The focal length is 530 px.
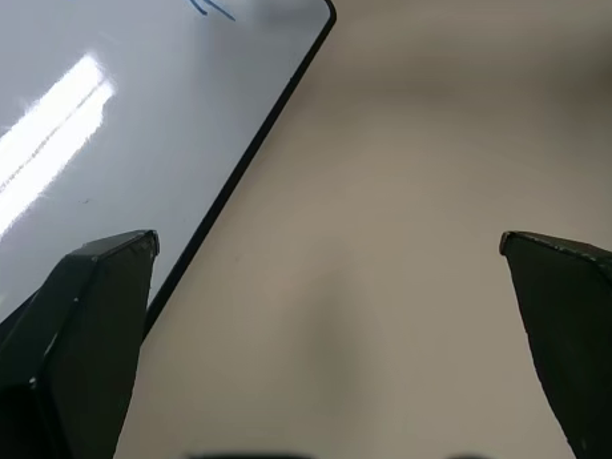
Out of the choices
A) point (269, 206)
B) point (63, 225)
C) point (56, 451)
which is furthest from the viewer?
point (269, 206)

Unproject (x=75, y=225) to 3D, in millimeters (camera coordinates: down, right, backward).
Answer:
(-1, -75, -167)

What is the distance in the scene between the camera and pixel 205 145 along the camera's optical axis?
20.9 cm

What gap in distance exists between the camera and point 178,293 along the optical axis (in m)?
0.185

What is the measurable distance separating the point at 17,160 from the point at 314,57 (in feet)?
0.523

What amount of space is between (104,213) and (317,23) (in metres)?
0.163

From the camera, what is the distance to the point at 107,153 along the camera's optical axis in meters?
0.182

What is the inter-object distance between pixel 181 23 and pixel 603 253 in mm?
196

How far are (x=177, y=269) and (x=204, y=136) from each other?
0.058 meters

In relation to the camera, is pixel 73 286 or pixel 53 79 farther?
pixel 53 79

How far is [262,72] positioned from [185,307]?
0.386 feet

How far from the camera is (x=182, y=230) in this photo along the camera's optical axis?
0.190m

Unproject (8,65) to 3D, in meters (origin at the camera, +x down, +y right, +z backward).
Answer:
(-0.055, -0.100, -0.169)

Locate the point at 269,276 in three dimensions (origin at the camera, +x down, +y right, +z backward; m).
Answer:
(0.017, -0.014, -0.200)

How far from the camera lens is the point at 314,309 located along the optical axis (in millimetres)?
198

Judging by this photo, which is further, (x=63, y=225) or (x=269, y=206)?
(x=269, y=206)

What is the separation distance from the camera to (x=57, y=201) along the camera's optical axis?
16.6 centimetres

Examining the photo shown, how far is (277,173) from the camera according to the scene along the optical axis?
0.736 ft

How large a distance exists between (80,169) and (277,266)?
7.9cm

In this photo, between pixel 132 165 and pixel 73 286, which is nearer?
pixel 73 286

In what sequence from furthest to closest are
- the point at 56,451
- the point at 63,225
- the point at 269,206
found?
the point at 269,206, the point at 63,225, the point at 56,451

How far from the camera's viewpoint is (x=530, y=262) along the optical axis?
0.316 ft

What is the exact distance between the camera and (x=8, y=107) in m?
0.165
